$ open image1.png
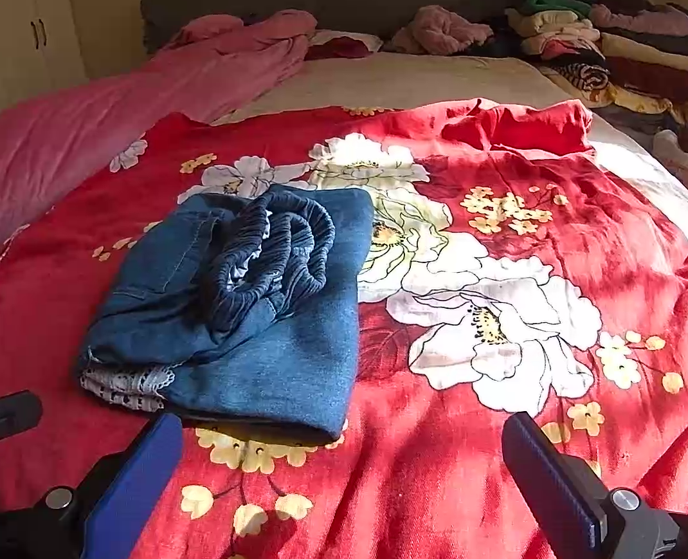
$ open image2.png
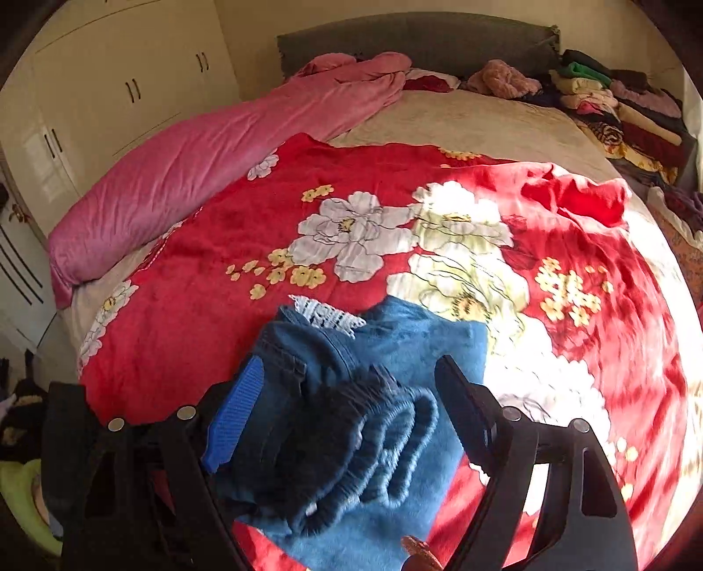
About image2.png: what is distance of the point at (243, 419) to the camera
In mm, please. 88
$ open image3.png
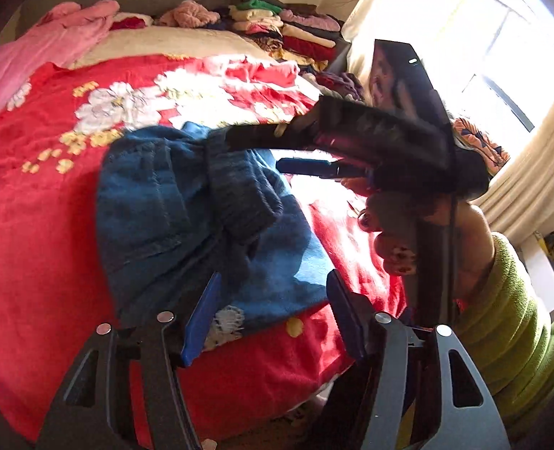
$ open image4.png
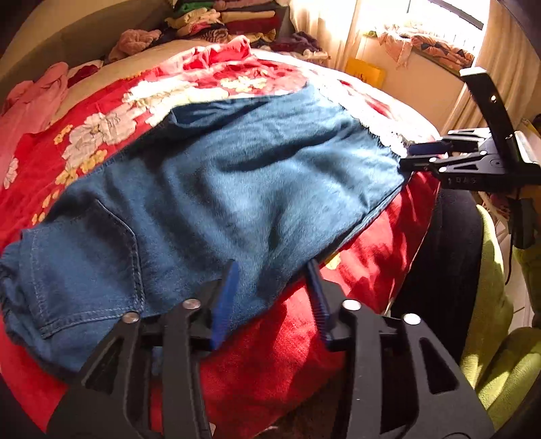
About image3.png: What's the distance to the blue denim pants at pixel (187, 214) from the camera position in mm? 144
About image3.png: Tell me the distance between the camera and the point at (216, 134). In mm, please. 177
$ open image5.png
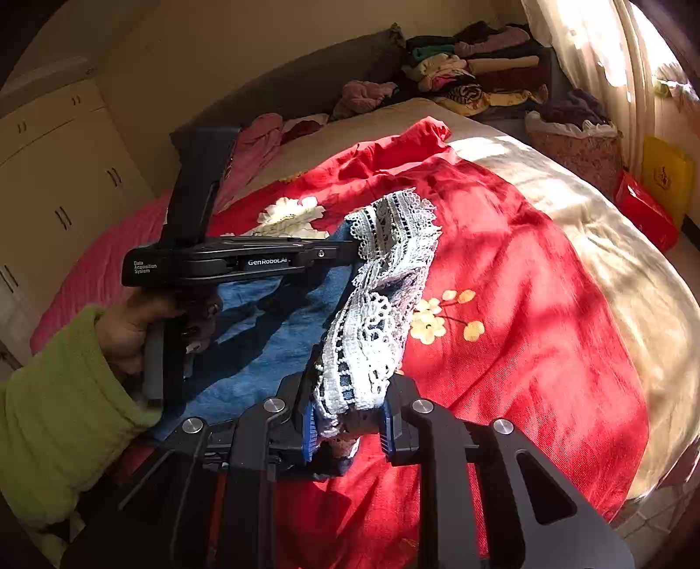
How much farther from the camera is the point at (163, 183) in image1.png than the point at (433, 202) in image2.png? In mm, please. 103
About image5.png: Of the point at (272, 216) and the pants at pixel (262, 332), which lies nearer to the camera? pants at pixel (262, 332)
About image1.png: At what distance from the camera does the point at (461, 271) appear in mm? 285
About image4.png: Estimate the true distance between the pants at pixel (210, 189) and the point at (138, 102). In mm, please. 293
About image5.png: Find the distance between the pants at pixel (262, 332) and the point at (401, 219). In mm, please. 171
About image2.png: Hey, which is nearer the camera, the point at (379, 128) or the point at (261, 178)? point at (261, 178)
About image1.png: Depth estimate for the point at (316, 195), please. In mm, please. 350
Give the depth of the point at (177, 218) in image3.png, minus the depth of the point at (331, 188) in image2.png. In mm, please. -250
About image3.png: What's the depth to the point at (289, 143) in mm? 111
